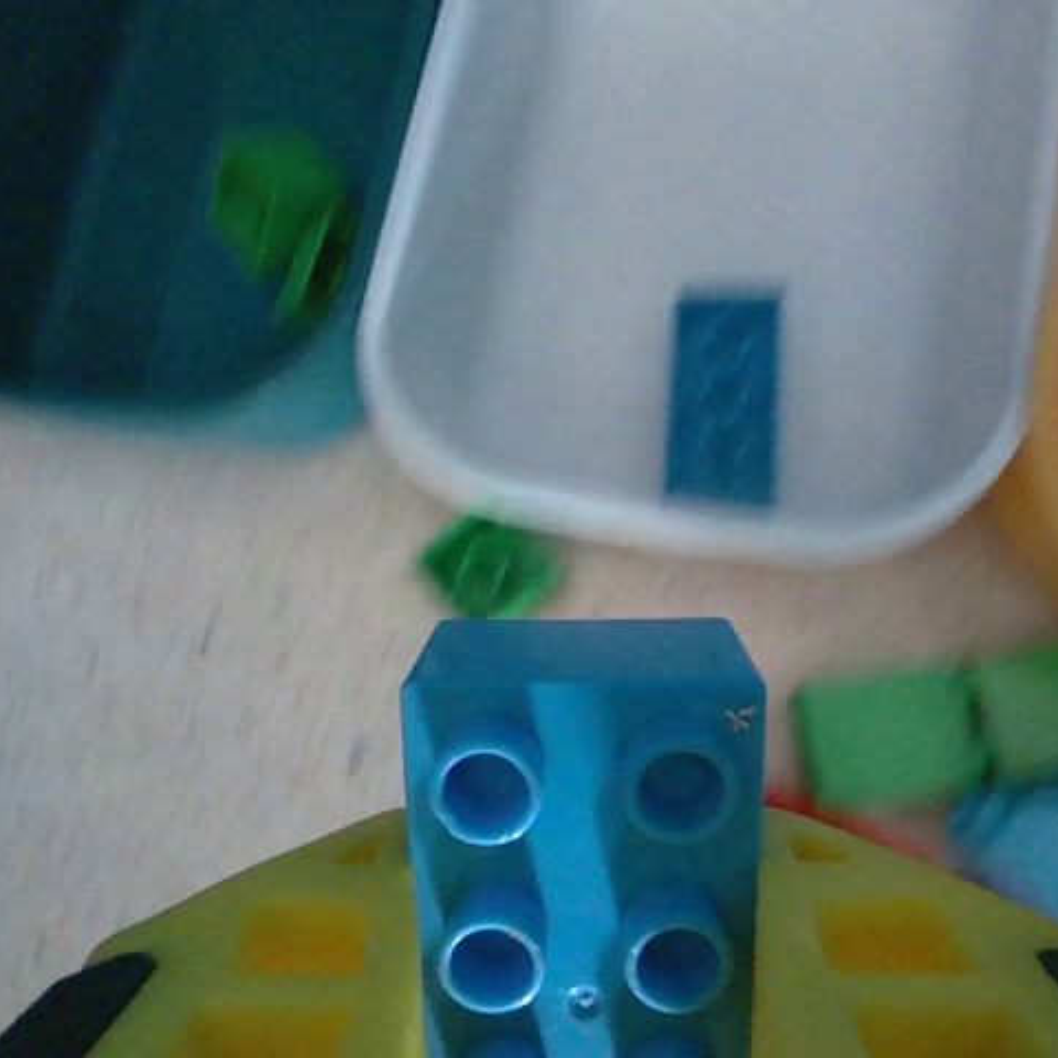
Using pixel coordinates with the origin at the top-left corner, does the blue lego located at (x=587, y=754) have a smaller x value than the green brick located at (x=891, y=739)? Yes.
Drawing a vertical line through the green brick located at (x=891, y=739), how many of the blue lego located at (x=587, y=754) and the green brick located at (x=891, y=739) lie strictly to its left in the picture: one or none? One.
